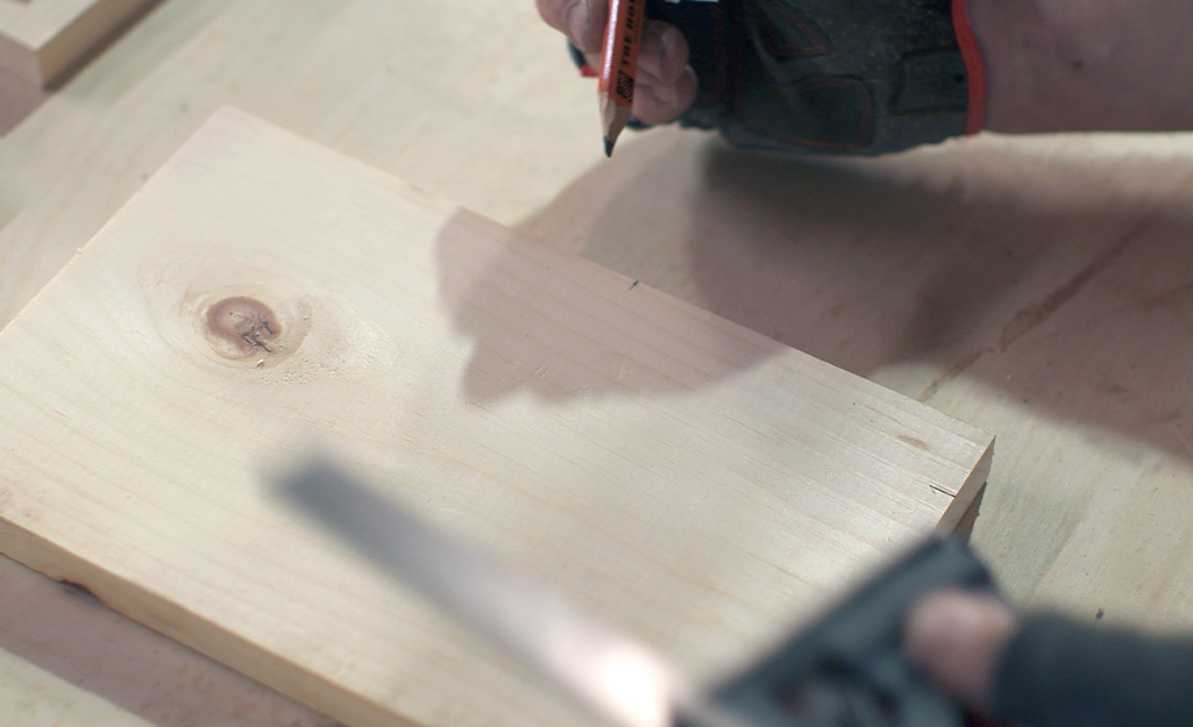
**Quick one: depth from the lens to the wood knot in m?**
0.384 metres.

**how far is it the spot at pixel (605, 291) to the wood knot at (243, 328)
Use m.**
0.106 metres.

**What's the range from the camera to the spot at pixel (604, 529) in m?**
0.351 metres.

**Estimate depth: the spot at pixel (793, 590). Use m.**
0.341 metres.

